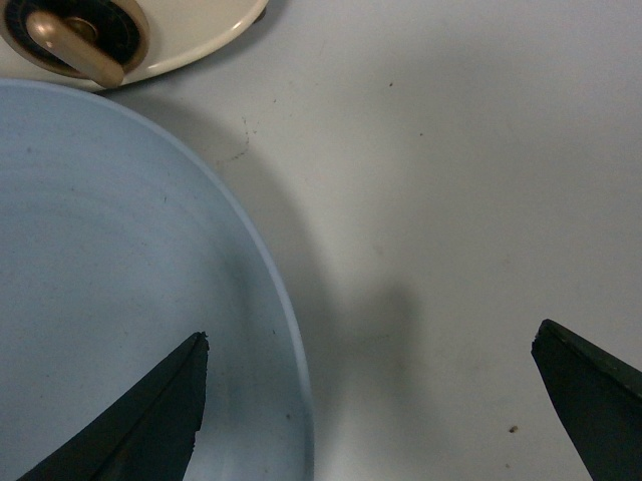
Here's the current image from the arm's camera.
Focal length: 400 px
From this vantage point, how far off is the surface at (598, 314)?
13.1 cm from the camera.

What distance separates the surface at (232, 57) from the surface at (247, 118)?
Best guess: 2.8 cm.

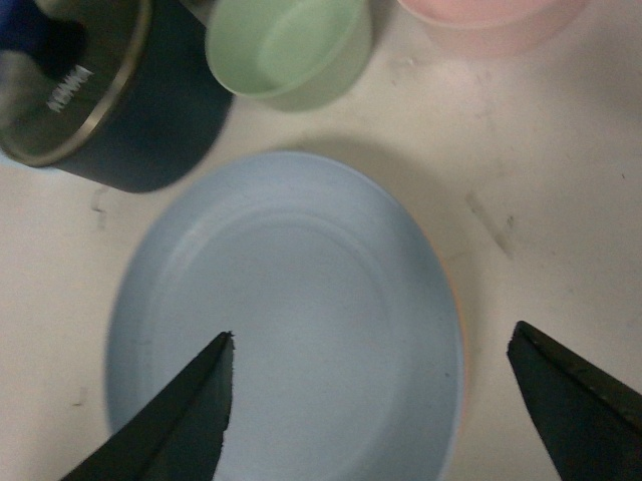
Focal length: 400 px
From this vantage point, how far off is the surface at (588, 182)?
19.5 cm from the camera.

What distance separates the surface at (236, 132) from the surface at (230, 393)?
Best guess: 24.0 cm.

